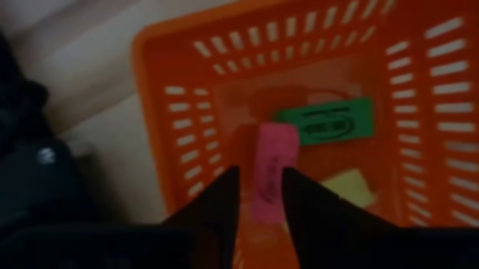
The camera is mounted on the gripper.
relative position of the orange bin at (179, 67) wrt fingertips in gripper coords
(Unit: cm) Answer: 3.5 centimeters to the left; 4.8 centimeters up; 0.5 centimeters forward
